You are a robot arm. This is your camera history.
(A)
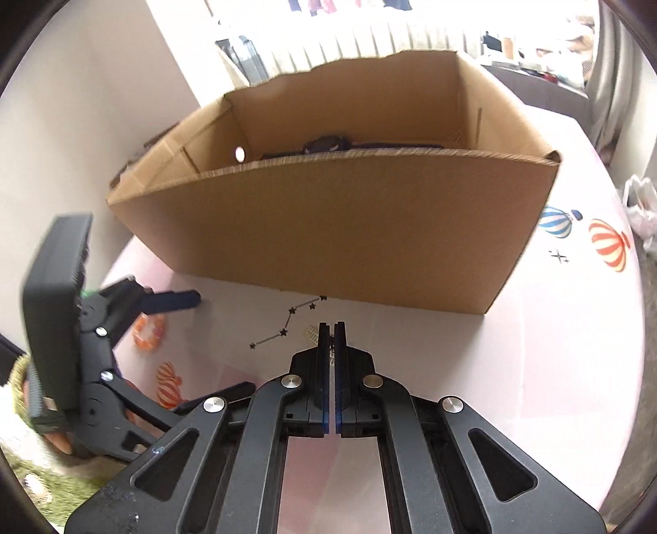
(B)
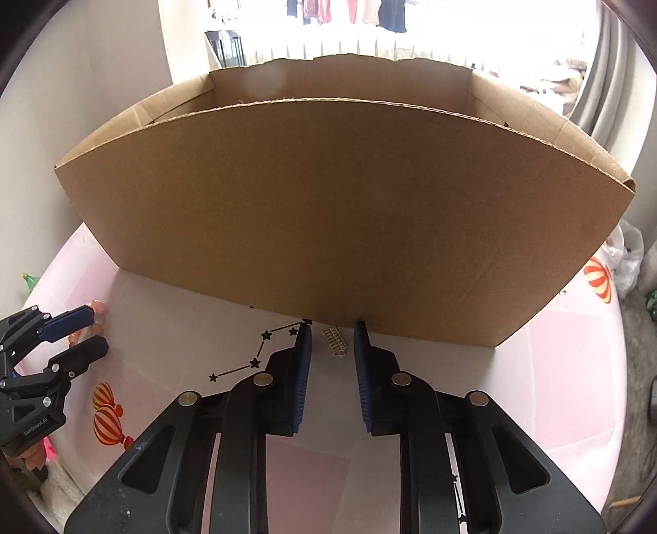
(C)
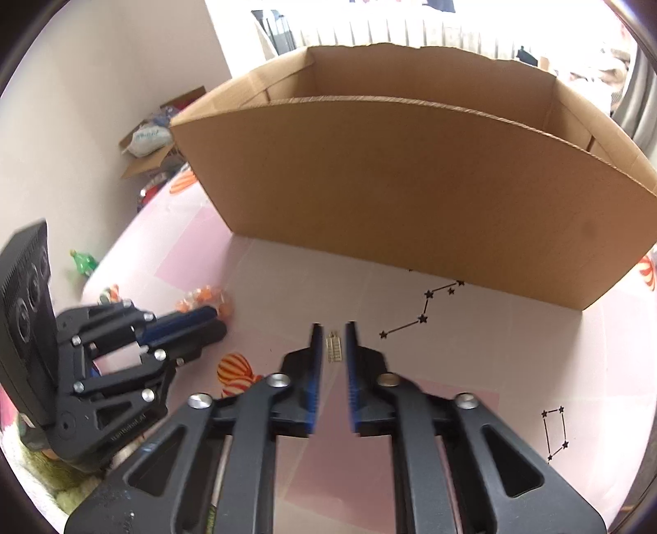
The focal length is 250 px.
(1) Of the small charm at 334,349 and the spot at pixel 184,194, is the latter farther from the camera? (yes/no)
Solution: Yes
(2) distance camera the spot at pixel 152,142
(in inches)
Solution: 29.3
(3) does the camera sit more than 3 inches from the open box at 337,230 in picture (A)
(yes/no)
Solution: Yes
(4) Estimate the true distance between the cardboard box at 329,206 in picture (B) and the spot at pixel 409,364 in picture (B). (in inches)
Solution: 3.7
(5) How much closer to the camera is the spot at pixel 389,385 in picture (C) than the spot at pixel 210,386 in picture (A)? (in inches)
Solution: 3.2
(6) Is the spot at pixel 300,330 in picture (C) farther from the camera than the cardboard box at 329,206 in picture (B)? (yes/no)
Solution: Yes
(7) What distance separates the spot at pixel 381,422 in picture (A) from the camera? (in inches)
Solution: 2.6
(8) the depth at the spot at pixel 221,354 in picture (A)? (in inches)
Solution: 6.8
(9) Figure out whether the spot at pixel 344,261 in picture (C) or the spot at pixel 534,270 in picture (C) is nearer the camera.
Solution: spot at pixel 534,270 in picture (C)
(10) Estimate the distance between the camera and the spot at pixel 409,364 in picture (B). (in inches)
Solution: 4.7
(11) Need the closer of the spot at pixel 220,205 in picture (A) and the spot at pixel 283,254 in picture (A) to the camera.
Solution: spot at pixel 220,205 in picture (A)
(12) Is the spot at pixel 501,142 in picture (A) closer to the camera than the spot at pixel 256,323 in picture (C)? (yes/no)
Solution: Yes
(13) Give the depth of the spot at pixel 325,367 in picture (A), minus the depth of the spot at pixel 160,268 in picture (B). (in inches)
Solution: -1.7
